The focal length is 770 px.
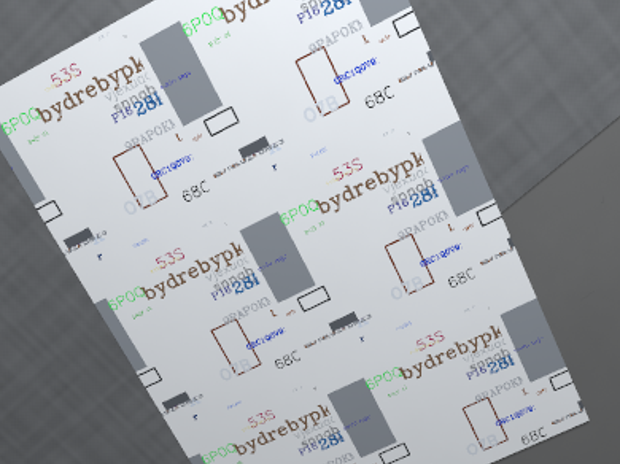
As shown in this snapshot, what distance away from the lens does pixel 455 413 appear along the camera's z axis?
422mm

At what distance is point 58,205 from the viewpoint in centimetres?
39.5

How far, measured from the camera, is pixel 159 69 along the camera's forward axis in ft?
1.25

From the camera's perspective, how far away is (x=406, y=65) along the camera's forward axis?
0.38m

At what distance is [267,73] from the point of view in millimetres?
383

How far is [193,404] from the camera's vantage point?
1.372ft

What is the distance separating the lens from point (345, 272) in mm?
404

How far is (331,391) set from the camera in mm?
418

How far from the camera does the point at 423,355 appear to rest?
0.41 metres

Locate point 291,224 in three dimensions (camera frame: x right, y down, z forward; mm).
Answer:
(-9, -3, 399)
